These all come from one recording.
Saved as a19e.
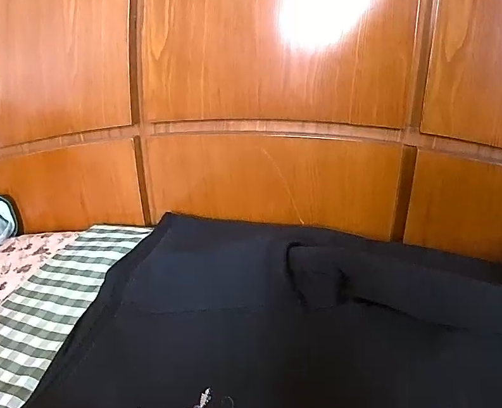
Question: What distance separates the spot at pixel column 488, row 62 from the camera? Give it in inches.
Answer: roughly 16.2 inches

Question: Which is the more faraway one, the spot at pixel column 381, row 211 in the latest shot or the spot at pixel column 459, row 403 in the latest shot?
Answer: the spot at pixel column 381, row 211 in the latest shot

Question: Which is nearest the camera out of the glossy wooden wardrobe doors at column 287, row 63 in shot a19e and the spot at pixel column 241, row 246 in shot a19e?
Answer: the spot at pixel column 241, row 246 in shot a19e

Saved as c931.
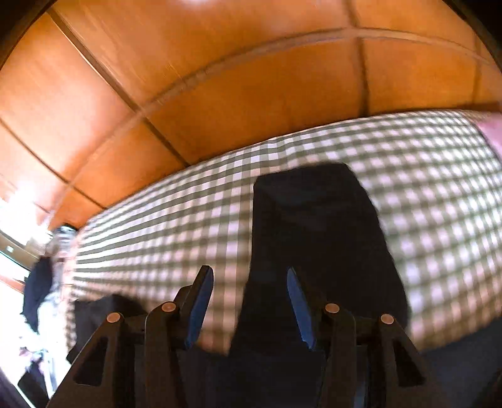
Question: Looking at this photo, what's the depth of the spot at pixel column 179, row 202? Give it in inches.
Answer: roughly 12.5 inches

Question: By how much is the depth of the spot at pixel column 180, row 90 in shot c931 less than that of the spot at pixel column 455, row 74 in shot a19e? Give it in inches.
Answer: 7.1 inches

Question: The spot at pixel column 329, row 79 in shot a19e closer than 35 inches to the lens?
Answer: yes

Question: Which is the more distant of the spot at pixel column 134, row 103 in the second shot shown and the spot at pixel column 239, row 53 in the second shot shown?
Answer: the spot at pixel column 134, row 103 in the second shot shown

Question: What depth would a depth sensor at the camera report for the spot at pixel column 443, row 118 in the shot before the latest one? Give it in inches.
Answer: roughly 17.9 inches

